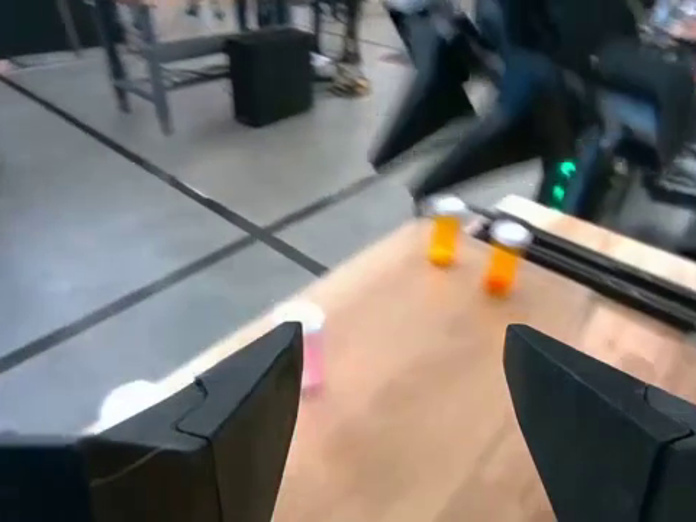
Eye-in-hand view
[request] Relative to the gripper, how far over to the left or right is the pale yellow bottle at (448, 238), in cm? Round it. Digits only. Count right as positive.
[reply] +6
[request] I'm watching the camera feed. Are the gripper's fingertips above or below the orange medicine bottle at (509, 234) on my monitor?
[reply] Below.
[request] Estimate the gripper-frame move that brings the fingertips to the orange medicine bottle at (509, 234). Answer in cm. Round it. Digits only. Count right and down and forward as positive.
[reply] +10, +5, +28
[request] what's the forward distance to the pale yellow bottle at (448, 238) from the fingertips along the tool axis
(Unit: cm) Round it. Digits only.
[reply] 32
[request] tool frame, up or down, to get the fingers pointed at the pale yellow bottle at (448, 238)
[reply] down
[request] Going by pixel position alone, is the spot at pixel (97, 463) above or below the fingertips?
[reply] Below.
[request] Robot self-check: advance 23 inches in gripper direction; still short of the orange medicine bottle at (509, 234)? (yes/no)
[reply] No.
